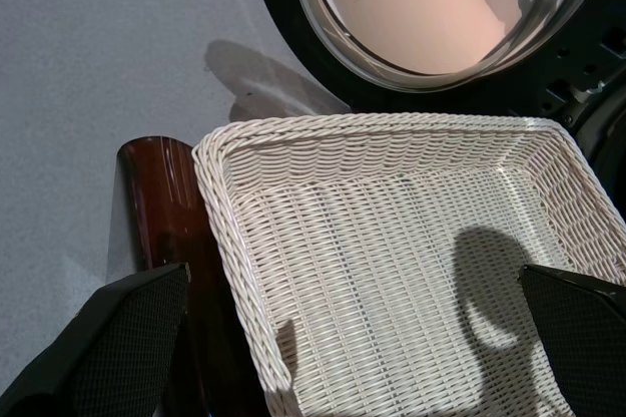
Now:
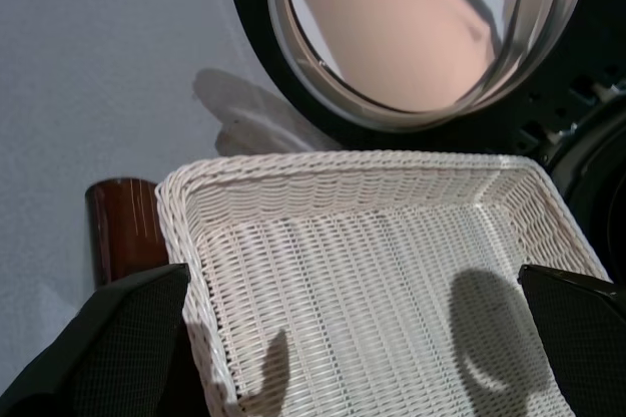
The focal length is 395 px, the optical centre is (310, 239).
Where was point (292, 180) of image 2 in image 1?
[323, 143]
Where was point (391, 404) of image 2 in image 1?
[421, 363]
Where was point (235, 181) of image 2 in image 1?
[268, 144]
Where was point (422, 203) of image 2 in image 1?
[446, 167]
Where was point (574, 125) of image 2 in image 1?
[601, 83]
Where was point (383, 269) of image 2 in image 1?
[410, 232]
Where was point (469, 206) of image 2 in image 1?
[492, 171]
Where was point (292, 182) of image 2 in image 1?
[323, 145]
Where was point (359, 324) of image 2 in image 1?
[388, 285]
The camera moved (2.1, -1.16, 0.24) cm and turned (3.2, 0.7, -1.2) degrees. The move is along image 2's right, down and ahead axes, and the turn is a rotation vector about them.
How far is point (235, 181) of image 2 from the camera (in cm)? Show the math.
Same point in image 1: (268, 144)
Lens distortion: small
Corrected for the turn = (268, 144) rotated by (-3.2, -0.7, 1.2) degrees = (265, 166)
Disparity in x = 265 − 235 = 30 px
Pixels from centre = 265 − 310 = -45 px
Depth = (focal length × move right − pixels from centre × move ahead) / disparity = (395 × 2.1 − (-45) × 0.24) / 30 = (829.5 − (-10.8)) / 30 = 840.3 / 30 = 28.0 cm
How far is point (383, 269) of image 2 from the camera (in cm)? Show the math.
Same point in image 1: (410, 232)
Lens distortion: small
Corrected for the turn = (410, 232) rotated by (-3.2, -0.7, 1.2) degrees = (405, 256)
Disparity in x = 405 − 383 = 22 px
Pixels from centre = 405 − 310 = 95 px
Depth = (focal length × move right − pixels from centre × move ahead) / disparity = (395 × 2.1 − 95 × 0.24) / 22 = (829.5 − 22.8) / 22 = 806.7 / 22 = 36.7 cm
